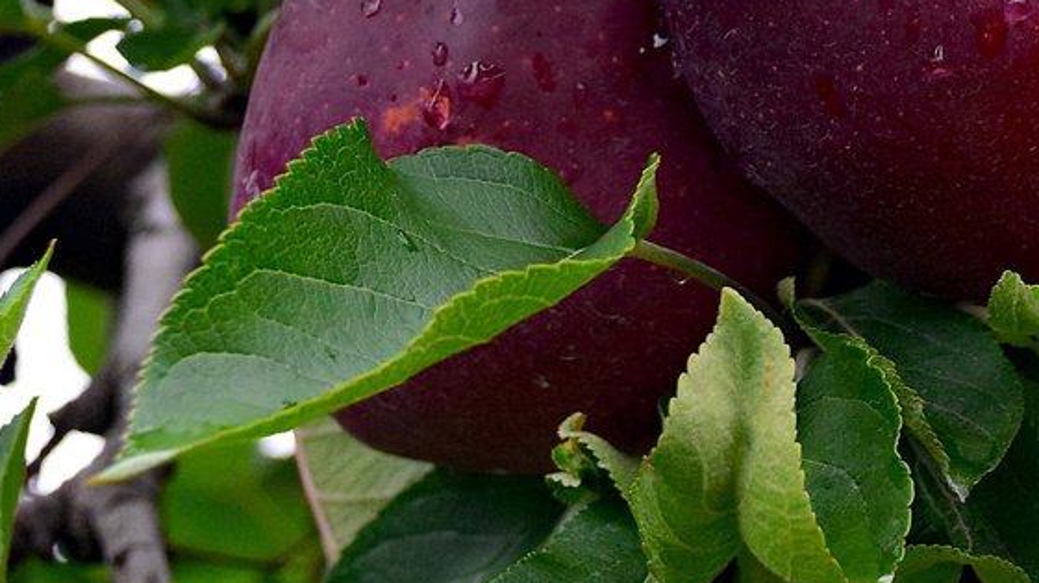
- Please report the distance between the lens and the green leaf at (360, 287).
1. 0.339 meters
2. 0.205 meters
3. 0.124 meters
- 1
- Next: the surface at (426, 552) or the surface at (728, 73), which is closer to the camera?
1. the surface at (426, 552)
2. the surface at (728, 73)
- 2
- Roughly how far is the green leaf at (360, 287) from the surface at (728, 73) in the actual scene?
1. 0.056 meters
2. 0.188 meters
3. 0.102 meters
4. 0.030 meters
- 1
